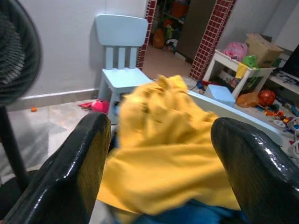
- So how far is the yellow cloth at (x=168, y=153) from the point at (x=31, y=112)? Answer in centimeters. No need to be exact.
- The point at (x=31, y=112) lies at a distance from the yellow cloth at (x=168, y=153) of about 122 cm.
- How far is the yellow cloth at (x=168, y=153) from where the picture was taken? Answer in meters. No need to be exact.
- In this image, the depth of the yellow cloth at (x=168, y=153) is roughly 0.27 m.
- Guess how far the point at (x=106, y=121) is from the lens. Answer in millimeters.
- The distance from the camera to the point at (x=106, y=121) is 92 mm.
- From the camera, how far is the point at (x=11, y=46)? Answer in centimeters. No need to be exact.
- The camera sees the point at (x=11, y=46) at a depth of 37 cm.
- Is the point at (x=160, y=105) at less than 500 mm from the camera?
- Yes.
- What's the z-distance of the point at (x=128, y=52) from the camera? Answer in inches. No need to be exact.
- The point at (x=128, y=52) has a depth from the camera of 53 in.
